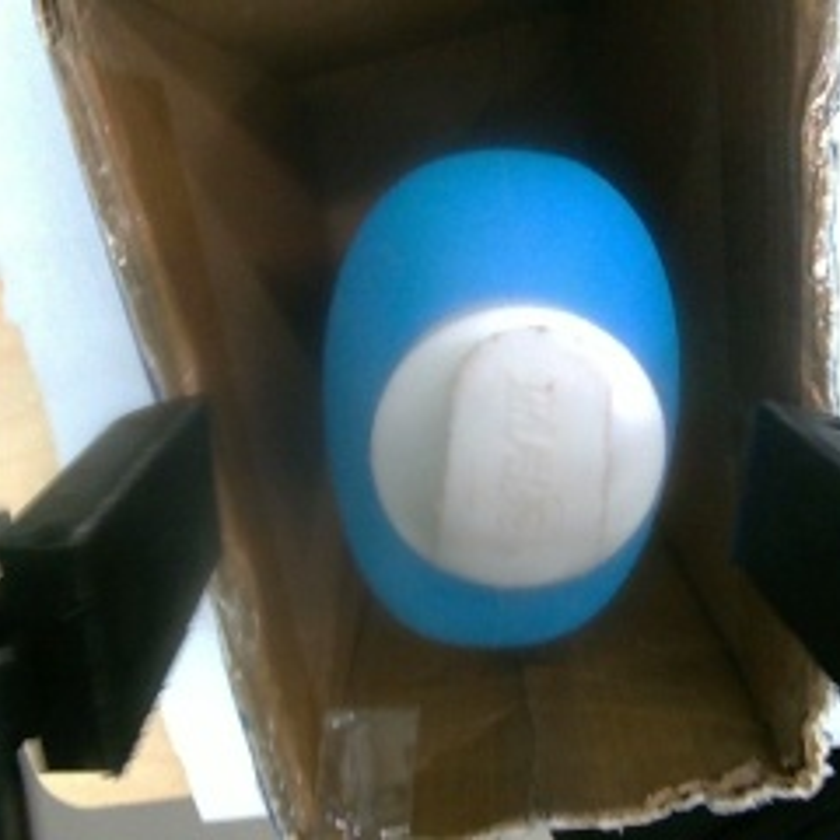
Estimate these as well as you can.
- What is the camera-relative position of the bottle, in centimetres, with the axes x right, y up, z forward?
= (1.0, 0.7, 7.8)
